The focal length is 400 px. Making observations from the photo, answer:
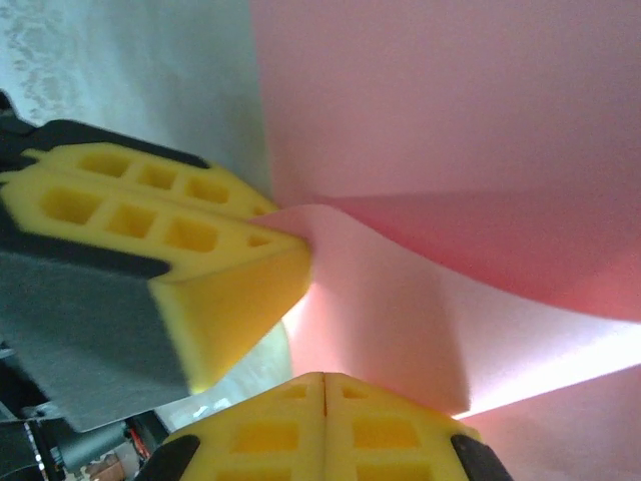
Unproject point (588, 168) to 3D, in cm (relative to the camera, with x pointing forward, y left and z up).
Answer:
(5.2, -3.6, 1.0)

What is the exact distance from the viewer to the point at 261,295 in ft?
0.293

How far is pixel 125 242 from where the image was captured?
0.245 ft

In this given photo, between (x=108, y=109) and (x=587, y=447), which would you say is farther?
(x=108, y=109)

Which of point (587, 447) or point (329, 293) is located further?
point (329, 293)

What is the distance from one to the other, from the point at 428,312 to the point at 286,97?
0.057 meters

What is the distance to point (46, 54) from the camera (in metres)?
0.477

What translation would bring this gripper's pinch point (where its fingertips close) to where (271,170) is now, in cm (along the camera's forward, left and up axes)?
(1.1, 1.4, 5.5)

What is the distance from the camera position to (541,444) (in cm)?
6.9

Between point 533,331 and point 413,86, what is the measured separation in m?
0.045

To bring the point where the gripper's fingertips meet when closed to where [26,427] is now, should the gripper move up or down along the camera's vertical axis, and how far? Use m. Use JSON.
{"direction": "down", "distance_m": 0.114}

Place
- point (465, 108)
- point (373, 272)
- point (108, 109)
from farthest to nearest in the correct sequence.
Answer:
point (108, 109) → point (373, 272) → point (465, 108)

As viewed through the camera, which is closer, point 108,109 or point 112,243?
point 112,243

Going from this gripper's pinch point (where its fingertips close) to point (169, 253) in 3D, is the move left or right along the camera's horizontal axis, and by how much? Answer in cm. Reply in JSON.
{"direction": "left", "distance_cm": 3.0}

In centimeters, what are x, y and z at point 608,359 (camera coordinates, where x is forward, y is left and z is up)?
(5.7, -4.2, -1.7)

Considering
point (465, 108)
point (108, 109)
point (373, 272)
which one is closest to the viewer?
point (465, 108)

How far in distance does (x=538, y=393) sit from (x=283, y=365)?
8.3cm

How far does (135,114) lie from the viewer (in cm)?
16.3

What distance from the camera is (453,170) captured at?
0.217ft

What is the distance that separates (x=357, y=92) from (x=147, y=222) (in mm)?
52

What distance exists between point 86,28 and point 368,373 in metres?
0.191

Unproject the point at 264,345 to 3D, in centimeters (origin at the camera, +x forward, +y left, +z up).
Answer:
(13.7, 1.9, -3.5)

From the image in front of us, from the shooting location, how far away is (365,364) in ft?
0.325

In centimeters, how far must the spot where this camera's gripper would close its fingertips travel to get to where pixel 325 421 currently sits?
2.6

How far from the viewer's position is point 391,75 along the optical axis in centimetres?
7.0

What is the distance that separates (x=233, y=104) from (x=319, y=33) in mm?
38

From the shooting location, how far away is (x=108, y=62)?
168 millimetres
